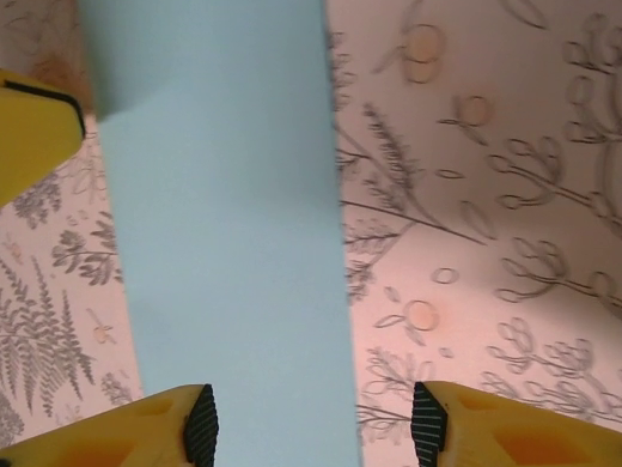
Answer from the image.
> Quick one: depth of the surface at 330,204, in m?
0.13 m or so.
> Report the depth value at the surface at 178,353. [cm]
Roughly 19 cm.
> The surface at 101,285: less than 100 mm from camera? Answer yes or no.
No.
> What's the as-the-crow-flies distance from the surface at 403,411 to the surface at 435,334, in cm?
Roughly 3 cm.
